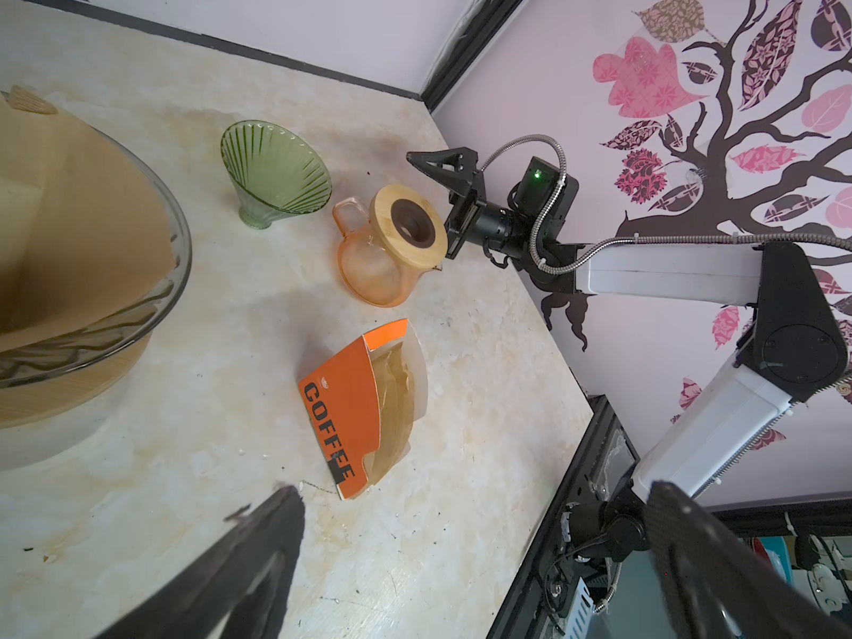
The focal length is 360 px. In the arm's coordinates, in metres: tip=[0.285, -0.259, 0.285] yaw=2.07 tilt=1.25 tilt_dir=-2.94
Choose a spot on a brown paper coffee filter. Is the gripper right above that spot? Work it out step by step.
Brown paper coffee filter: at (65, 254)
Spot straight below the gripper: (214, 572)
Error right in the picture ≈ -0.130 m
Error up in the picture ≈ 0.098 m
Picture right, in the arm's axes = (cos(yaw), sin(yaw)) = (cos(2.07), sin(2.07)) = (-0.479, 0.878)
Picture up, in the arm's axes = (-sin(yaw), cos(yaw)) = (-0.878, -0.479)
Move = error right · picture right + error up · picture up = -0.130 · (-0.479, 0.878) + 0.098 · (-0.878, -0.479) = (-0.024, -0.161) m
Goal = tip + move = (0.285, -0.259) + (-0.024, -0.161) = (0.261, -0.420) m
Length of the move = √((-0.024)² + (-0.161)²) = 0.163 m
Lined up (within 0.02 m)? 0.163 ≥ 0.02, so no
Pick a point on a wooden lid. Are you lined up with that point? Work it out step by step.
Wooden lid: at (406, 220)
Spot straight below the gripper: (214, 572)
Error right in the picture ≈ 0.055 m
Error up in the picture ≈ 0.312 m
Picture right, in the arm's axes = (cos(yaw), sin(yaw)) = (cos(2.07), sin(2.07)) = (-0.479, 0.878)
Picture up, in the arm's axes = (-sin(yaw), cos(yaw)) = (-0.878, -0.479)
Move = error right · picture right + error up · picture up = 0.055 · (-0.479, 0.878) + 0.312 · (-0.878, -0.479) = (-0.300, -0.101) m
Goal = tip + move = (0.285, -0.259) + (-0.300, -0.101) = (-0.015, -0.360) m
Length of the move = √((-0.300)² + (-0.101)²) = 0.317 m
Lined up (within 0.02 m)? 0.317 ≥ 0.02, so no
